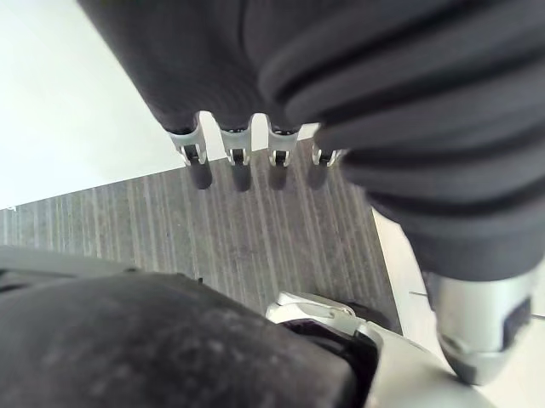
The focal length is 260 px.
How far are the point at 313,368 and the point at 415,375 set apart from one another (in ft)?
0.155

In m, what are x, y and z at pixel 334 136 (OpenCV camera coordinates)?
(0.015, -0.021, 0.071)

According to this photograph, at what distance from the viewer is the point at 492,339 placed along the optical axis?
0.257ft

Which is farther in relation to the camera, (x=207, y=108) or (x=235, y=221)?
(x=235, y=221)

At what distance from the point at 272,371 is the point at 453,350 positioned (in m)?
0.075

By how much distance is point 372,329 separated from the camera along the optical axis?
11.1 cm

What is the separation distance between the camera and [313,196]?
2.014ft

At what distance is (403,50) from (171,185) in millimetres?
672

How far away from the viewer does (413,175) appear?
0.060m

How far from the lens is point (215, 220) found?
2.065 ft

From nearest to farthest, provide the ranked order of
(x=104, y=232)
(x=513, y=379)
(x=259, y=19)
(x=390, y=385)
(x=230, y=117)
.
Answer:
(x=259, y=19), (x=390, y=385), (x=230, y=117), (x=513, y=379), (x=104, y=232)

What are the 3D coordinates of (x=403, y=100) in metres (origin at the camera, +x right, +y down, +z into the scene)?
(0.025, -0.023, 0.054)

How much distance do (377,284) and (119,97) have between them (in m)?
0.624

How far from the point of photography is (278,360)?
57mm

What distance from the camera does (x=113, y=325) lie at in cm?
4.9

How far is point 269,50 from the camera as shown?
61mm

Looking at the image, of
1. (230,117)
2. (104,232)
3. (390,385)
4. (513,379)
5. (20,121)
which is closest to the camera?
(390,385)

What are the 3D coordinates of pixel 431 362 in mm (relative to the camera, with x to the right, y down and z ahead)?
(56, 56, 96)

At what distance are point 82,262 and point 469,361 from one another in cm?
12.8

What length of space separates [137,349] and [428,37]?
76mm

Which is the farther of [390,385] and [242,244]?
[242,244]

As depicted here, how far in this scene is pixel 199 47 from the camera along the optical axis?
6.7cm

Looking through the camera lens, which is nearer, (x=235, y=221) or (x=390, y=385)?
(x=390, y=385)
